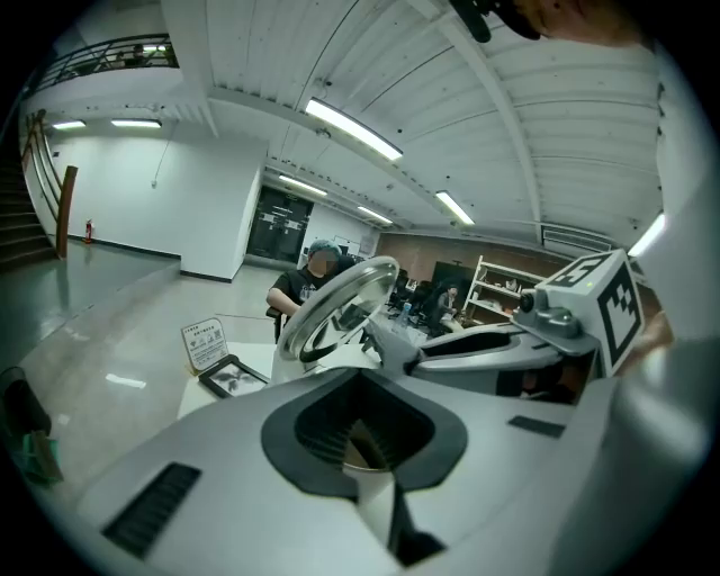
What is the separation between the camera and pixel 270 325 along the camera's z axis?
2.10 m

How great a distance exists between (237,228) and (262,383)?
3.44m

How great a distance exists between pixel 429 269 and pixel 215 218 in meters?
5.21

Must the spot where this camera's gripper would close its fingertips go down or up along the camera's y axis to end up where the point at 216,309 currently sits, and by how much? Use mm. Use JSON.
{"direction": "down", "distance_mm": 254}

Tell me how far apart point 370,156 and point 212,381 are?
308.2cm

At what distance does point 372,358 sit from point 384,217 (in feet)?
15.40

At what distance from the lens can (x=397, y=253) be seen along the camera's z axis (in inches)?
216.71

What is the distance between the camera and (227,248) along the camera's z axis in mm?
2738

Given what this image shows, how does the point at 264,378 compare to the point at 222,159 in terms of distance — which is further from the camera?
the point at 222,159

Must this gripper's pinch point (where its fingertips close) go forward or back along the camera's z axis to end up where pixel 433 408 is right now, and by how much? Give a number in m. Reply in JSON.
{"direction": "back", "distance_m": 0.054}

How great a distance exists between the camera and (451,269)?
397.9cm

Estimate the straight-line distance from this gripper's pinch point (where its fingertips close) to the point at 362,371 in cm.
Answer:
1.3

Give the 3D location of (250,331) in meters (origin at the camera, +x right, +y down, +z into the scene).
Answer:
(-1.307, 0.531, 1.822)

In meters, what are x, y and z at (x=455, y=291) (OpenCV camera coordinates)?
(1.861, 0.086, 3.022)

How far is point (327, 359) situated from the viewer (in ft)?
1.82

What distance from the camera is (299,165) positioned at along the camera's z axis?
332.7 cm

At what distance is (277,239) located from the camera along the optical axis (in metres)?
4.51

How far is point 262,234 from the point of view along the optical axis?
4.38 meters

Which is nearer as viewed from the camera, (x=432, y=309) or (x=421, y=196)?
(x=421, y=196)

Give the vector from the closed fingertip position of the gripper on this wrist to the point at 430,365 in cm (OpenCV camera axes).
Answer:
(4.0, -0.1, -0.7)

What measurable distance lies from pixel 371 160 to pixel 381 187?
50.82 inches

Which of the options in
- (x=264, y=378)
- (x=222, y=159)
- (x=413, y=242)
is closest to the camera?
(x=264, y=378)

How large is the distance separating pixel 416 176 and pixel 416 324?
3133 millimetres

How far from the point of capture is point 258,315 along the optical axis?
222.6 centimetres

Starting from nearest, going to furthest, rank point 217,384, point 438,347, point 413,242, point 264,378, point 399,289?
1. point 438,347
2. point 217,384
3. point 264,378
4. point 399,289
5. point 413,242

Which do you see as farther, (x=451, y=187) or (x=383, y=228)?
(x=383, y=228)

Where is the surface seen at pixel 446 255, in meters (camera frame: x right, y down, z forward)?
(2.435, -0.880, 4.386)
